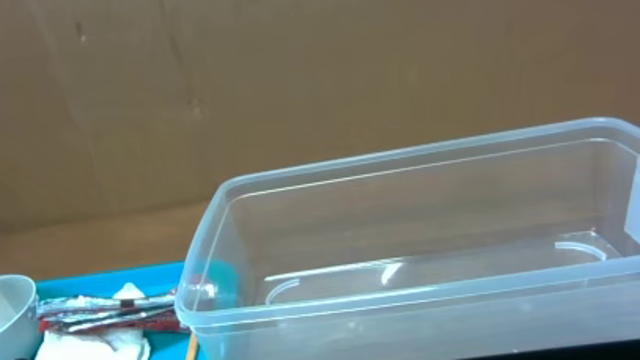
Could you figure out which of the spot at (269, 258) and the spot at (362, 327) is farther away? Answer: spot at (269, 258)
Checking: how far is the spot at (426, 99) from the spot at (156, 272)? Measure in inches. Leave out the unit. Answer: 13.8
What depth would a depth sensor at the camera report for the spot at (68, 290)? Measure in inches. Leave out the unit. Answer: 18.6
